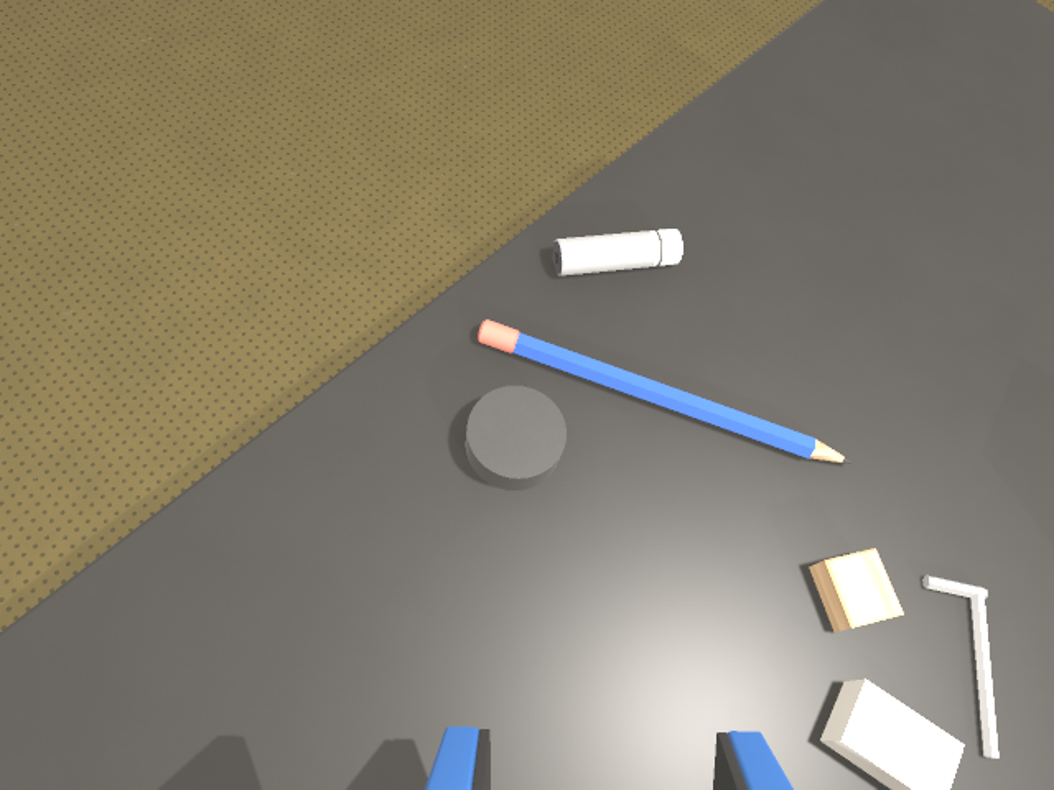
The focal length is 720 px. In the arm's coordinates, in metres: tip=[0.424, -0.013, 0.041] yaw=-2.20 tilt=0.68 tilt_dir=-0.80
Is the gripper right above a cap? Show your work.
Cap: at (514, 436)
Where the gripper would land if it went straight down: (524, 762)
Offset right in the image ≈ -0.006 m
Offset up in the image ≈ 0.098 m
Image right, in the arm's axes = (cos(yaw), sin(yaw)) = (cos(-2.20), sin(-2.20)) = (-0.589, -0.808)
Image up, in the arm's axes = (-sin(yaw), cos(yaw)) = (0.808, -0.589)
Move = offset right · image right + offset up · image up = -0.006 · (-0.589, -0.808) + 0.098 · (0.808, -0.589) = (0.083, -0.053) m
Target = tip + move = (0.424, -0.013) + (0.083, -0.053) = (0.507, -0.066) m
Distance to move = √(0.083² + (-0.053)²) = 0.098 m
Lined up (within 0.02 m)? 0.098 ≥ 0.02, so no
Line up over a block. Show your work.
Block: at (891, 739)
Where the gripper would land if it went straight down: (524, 762)
Offset right in the image ≈ 0.108 m
Offset up in the image ≈ 0.007 m
Image right, in the arm's axes = (cos(yaw), sin(yaw)) = (cos(-2.20), sin(-2.20)) = (-0.589, -0.808)
Image up, in the arm's axes = (-sin(yaw), cos(yaw)) = (0.808, -0.589)
Move = offset right · image right + offset up · image up = 0.108 · (-0.589, -0.808) + 0.007 · (0.808, -0.589) = (-0.058, -0.091) m
Target = tip + move = (0.424, -0.013) + (-0.058, -0.091) = (0.366, -0.104) m
Distance to move = √((-0.058)² + (-0.091)²) = 0.108 m
Lined up to begin with (within 0.02 m)? 0.108 ≥ 0.02, so no
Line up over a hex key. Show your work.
Hex key: at (980, 655)
Where the gripper would land if it went straight down: (524, 762)
Offset right in the image ≈ 0.152 m
Offset up in the image ≈ 0.033 m
Image right, in the arm's axes = (cos(yaw), sin(yaw)) = (cos(-2.20), sin(-2.20)) = (-0.589, -0.808)
Image up, in the arm's axes = (-sin(yaw), cos(yaw)) = (0.808, -0.589)
Move = offset right · image right + offset up · image up = 0.152 · (-0.589, -0.808) + 0.033 · (0.808, -0.589) = (-0.063, -0.142) m
Target = tip + move = (0.424, -0.013) + (-0.063, -0.142) = (0.361, -0.155) m
Distance to move = √((-0.063)² + (-0.142)²) = 0.155 m
Lined up to begin with (within 0.02 m)? 0.155 ≥ 0.02, so no
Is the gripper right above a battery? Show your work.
Battery: at (616, 252)
Where the gripper would land if it went straight down: (524, 762)
Offset right in the image ≈ 0.032 m
Offset up in the image ≈ 0.178 m
Image right, in the arm's axes = (cos(yaw), sin(yaw)) = (cos(-2.20), sin(-2.20)) = (-0.589, -0.808)
Image up, in the arm's axes = (-sin(yaw), cos(yaw)) = (0.808, -0.589)
Move = offset right · image right + offset up · image up = 0.032 · (-0.589, -0.808) + 0.178 · (0.808, -0.589) = (0.125, -0.131) m
Target = tip + move = (0.424, -0.013) + (0.125, -0.131) = (0.549, -0.144) m
Distance to move = √(0.125² + (-0.131)²) = 0.181 m
Lined up (within 0.02 m)? 0.181 ≥ 0.02, so no
